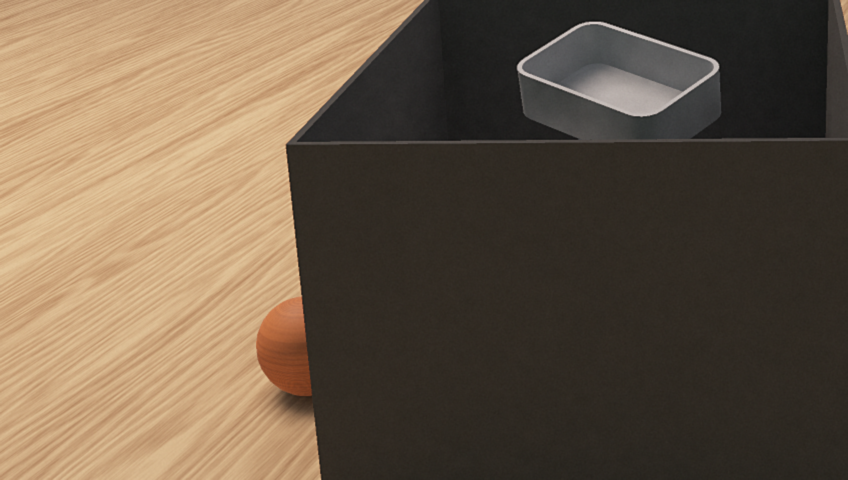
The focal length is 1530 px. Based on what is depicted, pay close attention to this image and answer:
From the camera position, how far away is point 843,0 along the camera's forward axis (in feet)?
6.702

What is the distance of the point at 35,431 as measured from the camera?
1.006m

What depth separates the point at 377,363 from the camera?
848mm

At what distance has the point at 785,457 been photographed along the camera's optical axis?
0.818 metres

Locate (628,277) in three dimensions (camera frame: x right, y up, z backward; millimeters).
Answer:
(107, -20, -799)

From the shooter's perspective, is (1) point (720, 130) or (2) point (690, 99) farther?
(1) point (720, 130)

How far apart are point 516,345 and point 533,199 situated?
8.5cm

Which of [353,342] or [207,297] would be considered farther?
[207,297]

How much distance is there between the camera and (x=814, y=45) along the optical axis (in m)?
1.129

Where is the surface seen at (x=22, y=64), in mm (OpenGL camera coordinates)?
(-534, 233, -2029)

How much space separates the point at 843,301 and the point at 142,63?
1.363 metres

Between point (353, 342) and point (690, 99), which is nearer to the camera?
point (353, 342)

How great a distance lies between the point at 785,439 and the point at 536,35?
0.454 meters

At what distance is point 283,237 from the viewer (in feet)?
4.344

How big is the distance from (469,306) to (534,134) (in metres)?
0.397

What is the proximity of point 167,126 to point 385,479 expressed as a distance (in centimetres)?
89.6

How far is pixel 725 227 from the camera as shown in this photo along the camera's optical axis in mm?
779

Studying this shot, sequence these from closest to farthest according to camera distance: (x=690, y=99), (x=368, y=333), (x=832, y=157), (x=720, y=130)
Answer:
(x=832, y=157) < (x=368, y=333) < (x=690, y=99) < (x=720, y=130)

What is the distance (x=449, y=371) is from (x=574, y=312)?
0.260 feet

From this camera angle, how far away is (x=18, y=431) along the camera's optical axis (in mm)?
1008

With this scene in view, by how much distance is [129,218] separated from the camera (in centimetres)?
140.1

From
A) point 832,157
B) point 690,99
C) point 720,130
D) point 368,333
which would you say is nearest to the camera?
point 832,157

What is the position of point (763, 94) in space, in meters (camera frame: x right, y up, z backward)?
(0.256, 0.110, -1.149)
